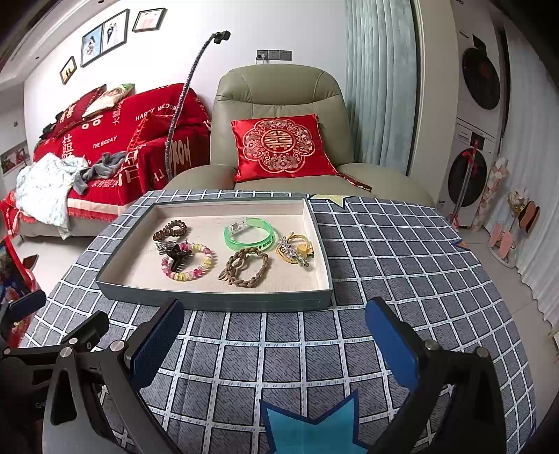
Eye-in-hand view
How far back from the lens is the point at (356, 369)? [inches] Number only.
6.5
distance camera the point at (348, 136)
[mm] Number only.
1041
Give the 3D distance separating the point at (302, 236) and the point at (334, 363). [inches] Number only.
7.4
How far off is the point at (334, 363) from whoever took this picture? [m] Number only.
0.173
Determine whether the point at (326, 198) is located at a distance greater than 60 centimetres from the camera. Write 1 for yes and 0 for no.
0
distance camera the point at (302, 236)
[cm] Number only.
31.5
